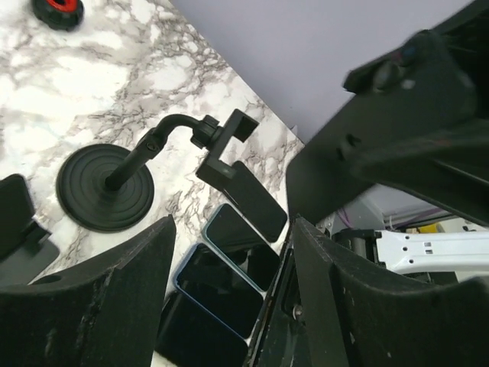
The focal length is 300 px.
Along the direction of approach, how far does the phone at (231, 236) lie ahead of the tips, in millimeters? No need to be exact. Answer in a sentence.
In the pointing direction, the distance still to close between the jaws and the phone at (231, 236) is 156 mm.

To get my fingers lined up with the red-and-black knob at (62, 14), which way and how far do I move sideways, in millimeters? No need to be exact. Answer in a sentence.
The left-right offset of the red-and-black knob at (62, 14) with respect to the end effector is 226 mm to the left.

Along the approach direction, how far must the gripper still advance to reach the red-and-black knob at (62, 14), in millimeters? No need to be exact. Answer in a sentence.
The gripper's remaining advance to be level with the red-and-black knob at (62, 14) is 326 mm.

Is it a move to the right to line the TCP up with the black stand at (104, 183)?
No

In the direction the gripper is pointing, how far off is the black stand at (104, 183), in millimeters? No need to be exact. Answer in a sentence.
To be level with the black stand at (104, 183), the gripper must still advance 149 mm.

Is the phone at (231, 236) to the gripper's left or to its right? Answer in a sentence.
From the hand's current position, the phone at (231, 236) is to the left.

